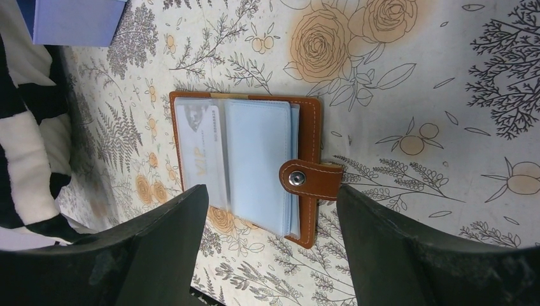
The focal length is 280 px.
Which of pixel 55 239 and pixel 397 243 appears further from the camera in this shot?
pixel 55 239

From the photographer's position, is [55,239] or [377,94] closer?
[377,94]

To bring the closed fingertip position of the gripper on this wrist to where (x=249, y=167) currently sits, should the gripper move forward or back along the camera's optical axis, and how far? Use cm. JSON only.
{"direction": "forward", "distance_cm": 5.9}

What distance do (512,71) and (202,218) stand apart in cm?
15.3

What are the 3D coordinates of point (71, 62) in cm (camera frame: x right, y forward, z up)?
(-30.4, 41.1, 14.1)

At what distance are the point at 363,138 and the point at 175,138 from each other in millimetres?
189

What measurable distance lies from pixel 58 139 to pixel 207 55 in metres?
0.342

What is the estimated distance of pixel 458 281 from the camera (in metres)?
0.052

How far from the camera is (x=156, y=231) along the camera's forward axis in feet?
0.283

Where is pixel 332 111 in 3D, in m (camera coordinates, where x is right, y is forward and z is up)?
(0.036, 0.167, 0.027)

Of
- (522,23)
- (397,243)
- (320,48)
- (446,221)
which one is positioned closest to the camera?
(397,243)

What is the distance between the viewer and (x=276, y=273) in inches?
9.06

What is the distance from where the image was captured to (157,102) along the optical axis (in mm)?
286

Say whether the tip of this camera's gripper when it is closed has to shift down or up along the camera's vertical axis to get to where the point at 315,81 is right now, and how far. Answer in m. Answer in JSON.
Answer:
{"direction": "up", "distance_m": 0.064}

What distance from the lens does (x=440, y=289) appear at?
57mm

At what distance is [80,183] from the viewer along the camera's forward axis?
1.696 feet

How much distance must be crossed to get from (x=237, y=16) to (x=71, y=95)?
1.266 feet

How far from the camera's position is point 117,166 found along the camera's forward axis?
15.23 inches

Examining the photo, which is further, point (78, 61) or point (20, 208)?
point (78, 61)

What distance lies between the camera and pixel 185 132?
24.5cm

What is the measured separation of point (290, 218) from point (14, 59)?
0.419 meters

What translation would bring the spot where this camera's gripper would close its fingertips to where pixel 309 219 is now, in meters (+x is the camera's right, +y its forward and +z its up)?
(0.026, 0.039, -0.025)

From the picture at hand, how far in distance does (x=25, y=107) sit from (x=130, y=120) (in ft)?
0.482

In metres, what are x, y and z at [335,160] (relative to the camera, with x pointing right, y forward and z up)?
(0.039, 0.173, -0.003)

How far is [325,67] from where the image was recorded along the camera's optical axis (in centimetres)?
16.3

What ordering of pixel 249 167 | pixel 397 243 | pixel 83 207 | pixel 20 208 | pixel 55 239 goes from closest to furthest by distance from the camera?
1. pixel 397 243
2. pixel 249 167
3. pixel 20 208
4. pixel 55 239
5. pixel 83 207

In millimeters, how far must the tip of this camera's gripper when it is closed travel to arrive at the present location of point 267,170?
49
